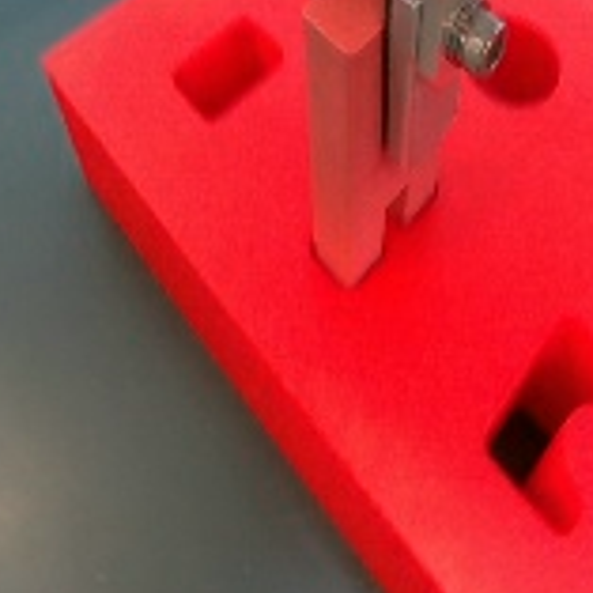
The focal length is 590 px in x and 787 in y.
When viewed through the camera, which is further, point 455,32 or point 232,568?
point 232,568

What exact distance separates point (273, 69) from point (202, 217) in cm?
6.1

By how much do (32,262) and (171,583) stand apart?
107 mm

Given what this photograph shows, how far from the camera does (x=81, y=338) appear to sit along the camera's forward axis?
0.714 ft

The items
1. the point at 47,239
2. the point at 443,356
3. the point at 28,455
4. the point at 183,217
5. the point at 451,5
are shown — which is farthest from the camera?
the point at 47,239

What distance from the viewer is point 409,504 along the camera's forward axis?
0.143 meters

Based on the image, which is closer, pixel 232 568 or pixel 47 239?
pixel 232 568

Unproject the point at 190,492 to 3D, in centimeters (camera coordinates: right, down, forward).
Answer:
(-3.3, 4.6, 19.5)

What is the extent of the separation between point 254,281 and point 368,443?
47 millimetres

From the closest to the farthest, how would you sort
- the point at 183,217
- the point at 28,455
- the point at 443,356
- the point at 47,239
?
the point at 443,356, the point at 183,217, the point at 28,455, the point at 47,239

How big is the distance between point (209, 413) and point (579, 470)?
11.7 centimetres

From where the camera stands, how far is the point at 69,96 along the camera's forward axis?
7.81 inches

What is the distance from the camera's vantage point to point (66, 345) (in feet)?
0.711

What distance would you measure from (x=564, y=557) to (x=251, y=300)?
0.092m

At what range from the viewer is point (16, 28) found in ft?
0.929

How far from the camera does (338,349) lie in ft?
0.522

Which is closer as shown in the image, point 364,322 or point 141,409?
point 364,322

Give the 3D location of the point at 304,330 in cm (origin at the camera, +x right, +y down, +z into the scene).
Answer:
(0.2, 0.7, 16.2)

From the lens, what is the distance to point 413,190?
6.52 inches

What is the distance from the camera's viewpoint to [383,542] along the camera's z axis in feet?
0.508

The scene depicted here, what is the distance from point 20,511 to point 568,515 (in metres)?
0.161

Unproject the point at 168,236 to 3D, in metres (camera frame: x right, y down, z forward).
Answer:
(-0.038, -0.014, 0.179)

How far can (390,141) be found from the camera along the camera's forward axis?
0.140 meters
